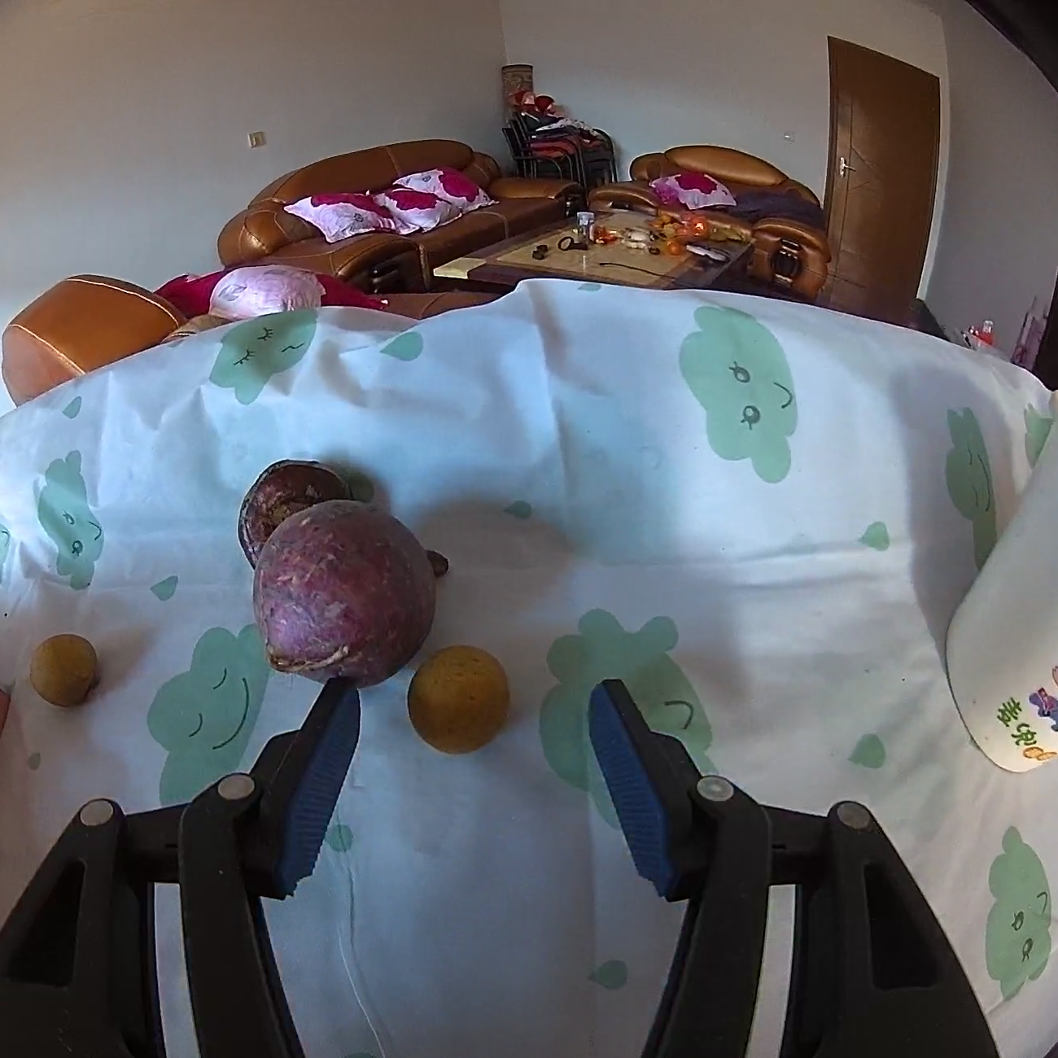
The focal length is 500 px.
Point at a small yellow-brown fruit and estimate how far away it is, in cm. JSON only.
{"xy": [458, 698], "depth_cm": 11.2}
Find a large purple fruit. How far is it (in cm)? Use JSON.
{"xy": [344, 592], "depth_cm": 10.7}
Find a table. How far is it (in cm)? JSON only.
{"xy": [751, 619], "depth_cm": 13.6}
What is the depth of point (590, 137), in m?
2.632
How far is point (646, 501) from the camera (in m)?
0.150
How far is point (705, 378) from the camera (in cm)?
14.2
